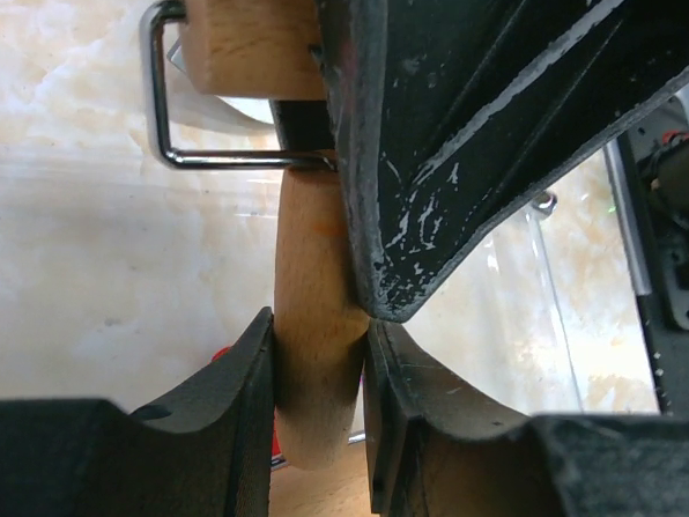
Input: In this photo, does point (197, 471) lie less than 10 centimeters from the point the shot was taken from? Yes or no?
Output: Yes.
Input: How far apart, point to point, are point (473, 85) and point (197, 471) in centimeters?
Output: ~6.6 centimeters.
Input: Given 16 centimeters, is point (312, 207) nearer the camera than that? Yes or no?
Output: Yes.
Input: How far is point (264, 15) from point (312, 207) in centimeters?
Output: ~3.7 centimeters.
